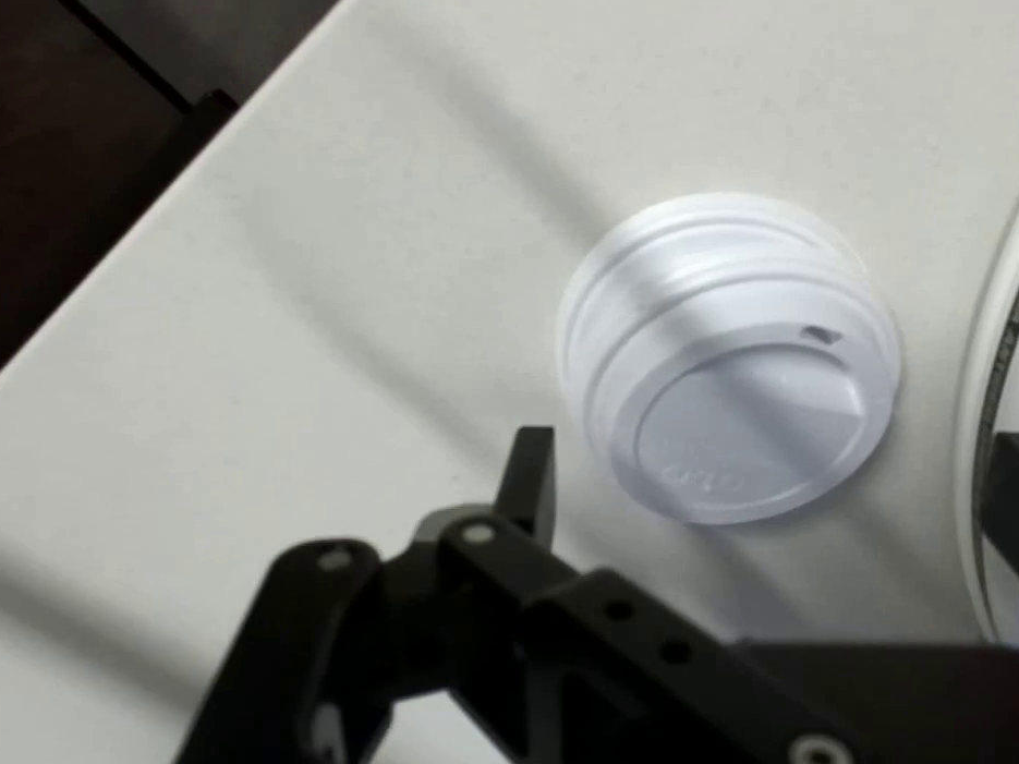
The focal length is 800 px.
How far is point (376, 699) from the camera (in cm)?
10.9
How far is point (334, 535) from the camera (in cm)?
26.3
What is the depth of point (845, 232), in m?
0.203
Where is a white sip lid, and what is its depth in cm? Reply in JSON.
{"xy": [729, 353], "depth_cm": 19.2}
